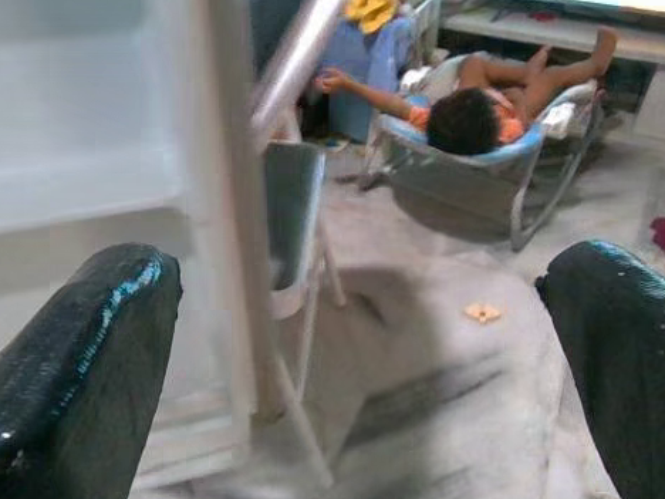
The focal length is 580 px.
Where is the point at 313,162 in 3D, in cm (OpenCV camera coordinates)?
(-3.2, -13.6, 90.7)

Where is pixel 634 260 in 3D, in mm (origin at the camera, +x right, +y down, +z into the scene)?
(46, 2, 90)

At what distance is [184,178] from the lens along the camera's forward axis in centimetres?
41.1

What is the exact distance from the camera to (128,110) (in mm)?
395

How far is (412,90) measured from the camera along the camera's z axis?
1.384 meters

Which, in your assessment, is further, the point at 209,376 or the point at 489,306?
the point at 489,306

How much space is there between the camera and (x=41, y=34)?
358 mm

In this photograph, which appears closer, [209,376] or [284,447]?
[209,376]

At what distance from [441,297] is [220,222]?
84.1 centimetres

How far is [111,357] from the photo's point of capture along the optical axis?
70 millimetres

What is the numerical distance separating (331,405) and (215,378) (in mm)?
478

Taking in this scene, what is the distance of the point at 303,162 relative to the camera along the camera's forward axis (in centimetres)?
90.5

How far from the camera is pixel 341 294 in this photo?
3.877 feet

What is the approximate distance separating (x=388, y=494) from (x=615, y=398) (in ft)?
2.874

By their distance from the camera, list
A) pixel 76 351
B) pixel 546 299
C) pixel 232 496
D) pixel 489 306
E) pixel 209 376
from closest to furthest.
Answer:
pixel 76 351
pixel 546 299
pixel 209 376
pixel 232 496
pixel 489 306

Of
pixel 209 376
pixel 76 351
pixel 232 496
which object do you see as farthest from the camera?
pixel 232 496

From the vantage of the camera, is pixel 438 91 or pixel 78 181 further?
pixel 438 91

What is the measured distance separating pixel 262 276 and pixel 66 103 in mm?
215

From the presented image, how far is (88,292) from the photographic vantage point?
76 mm

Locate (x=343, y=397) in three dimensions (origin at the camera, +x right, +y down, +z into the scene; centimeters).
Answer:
(1.7, 25.5, 101.1)

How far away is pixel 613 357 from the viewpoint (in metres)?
0.083

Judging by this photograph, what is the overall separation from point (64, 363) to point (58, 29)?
360 millimetres

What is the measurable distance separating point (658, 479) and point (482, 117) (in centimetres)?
117.1
